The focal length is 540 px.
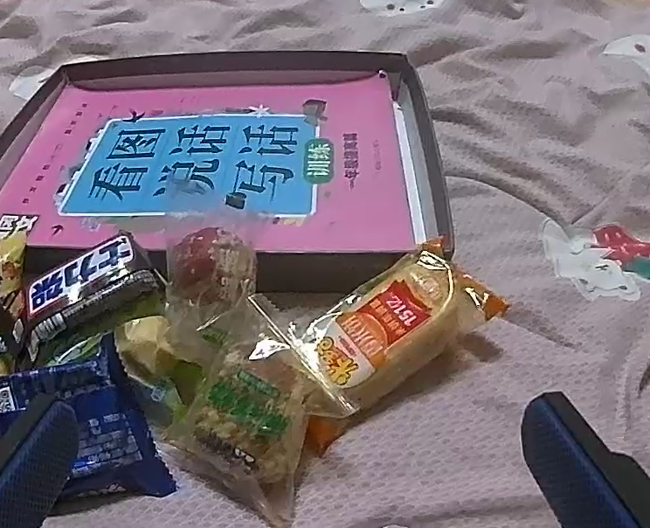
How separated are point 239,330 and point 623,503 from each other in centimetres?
16.9

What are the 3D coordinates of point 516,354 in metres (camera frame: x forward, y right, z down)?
(0.241, 0.091, 0.043)

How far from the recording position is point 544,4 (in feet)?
1.789

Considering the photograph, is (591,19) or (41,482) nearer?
(41,482)

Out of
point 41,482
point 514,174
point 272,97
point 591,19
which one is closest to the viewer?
point 41,482

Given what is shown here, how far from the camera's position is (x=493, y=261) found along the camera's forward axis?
0.290 meters

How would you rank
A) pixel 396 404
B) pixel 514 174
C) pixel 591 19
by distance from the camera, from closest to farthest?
1. pixel 396 404
2. pixel 514 174
3. pixel 591 19

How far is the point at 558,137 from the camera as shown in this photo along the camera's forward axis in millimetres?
365

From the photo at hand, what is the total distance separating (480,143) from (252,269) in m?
0.208

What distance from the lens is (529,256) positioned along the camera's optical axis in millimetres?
296

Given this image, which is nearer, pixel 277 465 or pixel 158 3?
pixel 277 465

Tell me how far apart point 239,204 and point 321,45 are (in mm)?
209

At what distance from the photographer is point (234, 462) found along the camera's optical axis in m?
0.190

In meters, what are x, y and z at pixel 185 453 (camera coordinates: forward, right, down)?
(0.216, -0.059, 0.082)

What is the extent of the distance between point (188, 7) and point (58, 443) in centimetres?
53.9

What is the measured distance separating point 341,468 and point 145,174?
0.780ft

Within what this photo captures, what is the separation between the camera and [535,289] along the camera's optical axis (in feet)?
0.871

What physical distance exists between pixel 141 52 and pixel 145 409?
377 mm

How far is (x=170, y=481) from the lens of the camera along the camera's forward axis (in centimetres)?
20.4

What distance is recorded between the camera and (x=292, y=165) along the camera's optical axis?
1.155 ft

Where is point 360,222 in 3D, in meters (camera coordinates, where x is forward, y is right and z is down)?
(0.313, 0.021, -0.024)

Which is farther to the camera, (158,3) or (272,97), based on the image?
(158,3)

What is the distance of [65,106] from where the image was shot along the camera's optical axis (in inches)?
15.93
